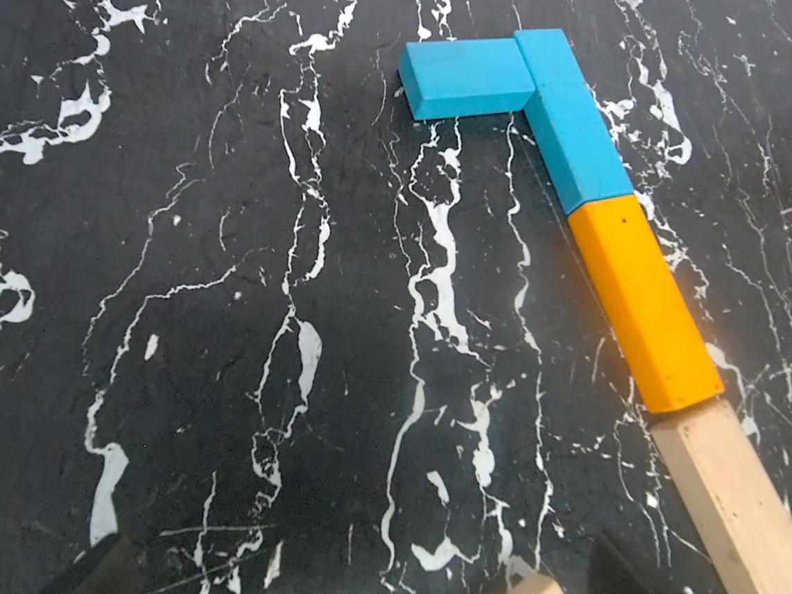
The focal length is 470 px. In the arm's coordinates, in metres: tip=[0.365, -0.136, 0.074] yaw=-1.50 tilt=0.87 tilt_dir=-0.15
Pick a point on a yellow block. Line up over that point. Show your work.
Yellow block: at (661, 343)
Going straight down, the gripper lands at: (317, 531)
Gap right in the image ~ 0.135 m
Gap up in the image ~ 0.062 m
Image right, in the arm's axes = (cos(yaw), sin(yaw)) = (cos(-1.50), sin(-1.50)) = (0.071, -0.997)
Image up, in the arm's axes = (-sin(yaw), cos(yaw)) = (0.997, 0.071)
Move = gap right * image right + gap up * image up = 0.135 * (0.071, -0.997) + 0.062 * (0.997, 0.071) = (0.071, -0.130) m
Target = tip + move = (0.365, -0.136) + (0.071, -0.130) = (0.436, -0.266) m
Distance to move = sqrt(0.071**2 + (-0.130)**2) = 0.148 m
Lined up before the move (within 0.02 m)? 0.148 >= 0.02, so no
